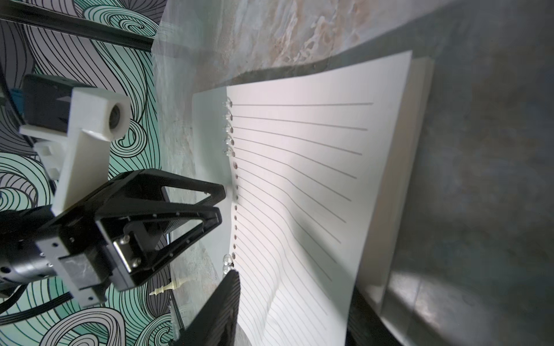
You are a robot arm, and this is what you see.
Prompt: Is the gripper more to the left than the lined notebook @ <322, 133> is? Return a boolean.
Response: true

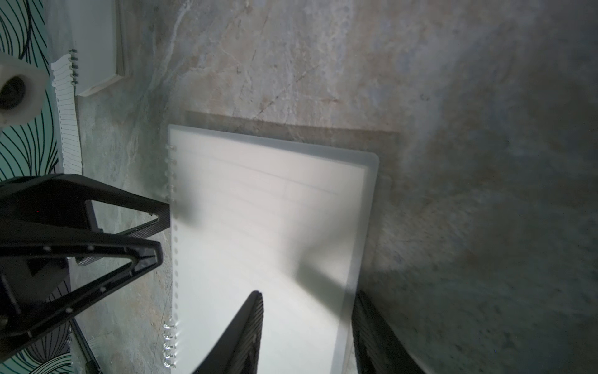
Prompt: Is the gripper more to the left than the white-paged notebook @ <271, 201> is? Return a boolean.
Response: false

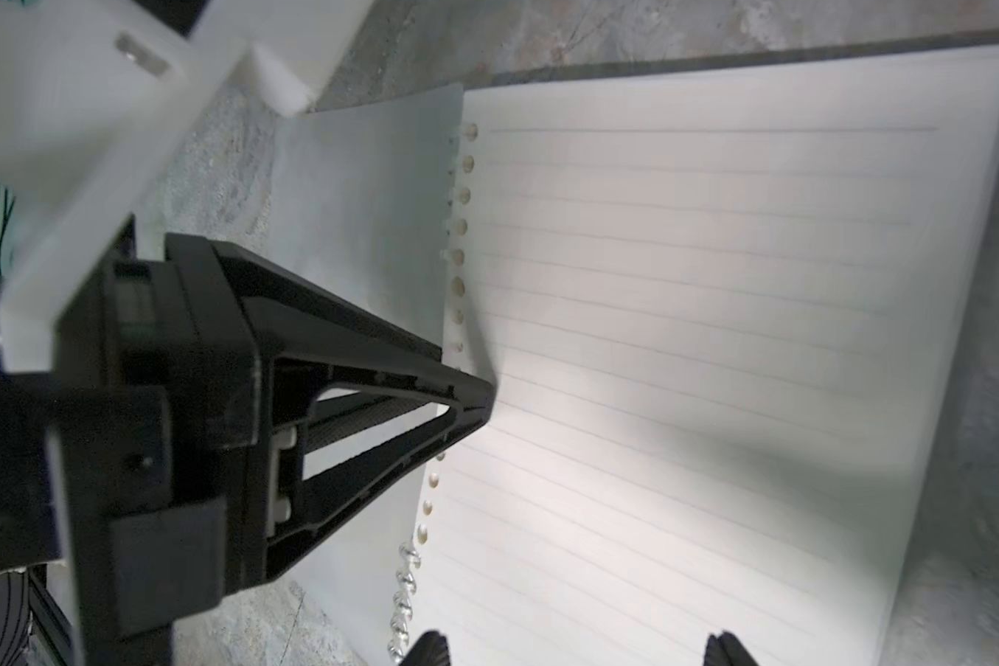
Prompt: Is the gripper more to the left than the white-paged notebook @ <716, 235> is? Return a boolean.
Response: true

